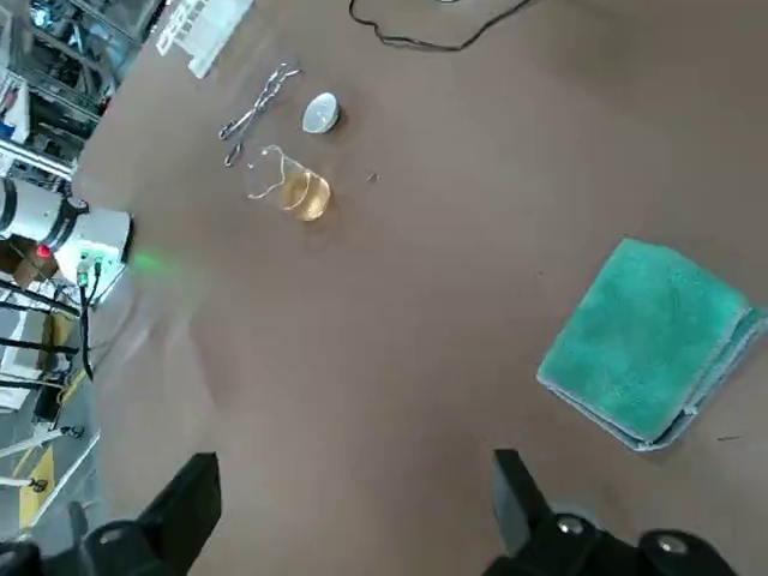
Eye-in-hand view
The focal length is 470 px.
the folded green cloth at <648, 340> left or right of hand: Right
TCP approach offset of the folded green cloth at <648, 340>: 21.3 centimetres
